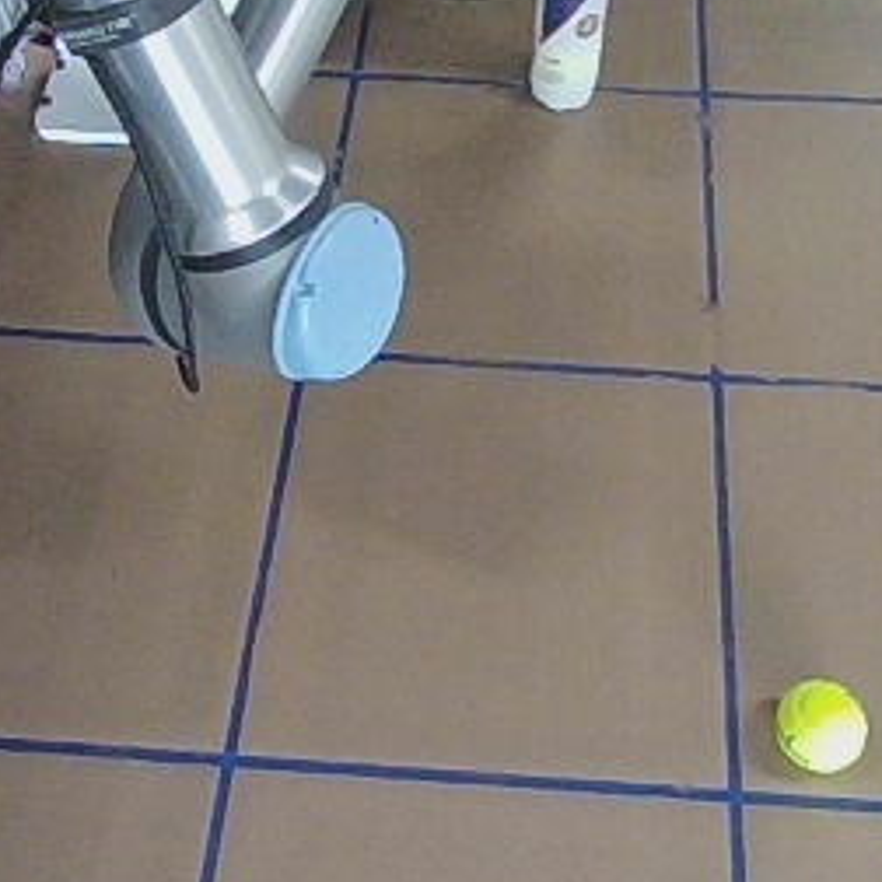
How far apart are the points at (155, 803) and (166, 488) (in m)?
0.285
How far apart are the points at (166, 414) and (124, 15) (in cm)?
56.3
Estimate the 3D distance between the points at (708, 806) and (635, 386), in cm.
40.0
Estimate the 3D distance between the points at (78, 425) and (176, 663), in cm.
26.6
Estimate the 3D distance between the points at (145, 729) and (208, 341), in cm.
36.0
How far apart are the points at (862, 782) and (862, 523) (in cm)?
23.7
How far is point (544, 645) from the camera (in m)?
1.078
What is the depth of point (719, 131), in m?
1.429
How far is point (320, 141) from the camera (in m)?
1.420
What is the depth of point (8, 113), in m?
1.439
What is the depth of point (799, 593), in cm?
110.7
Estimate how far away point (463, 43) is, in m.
1.511
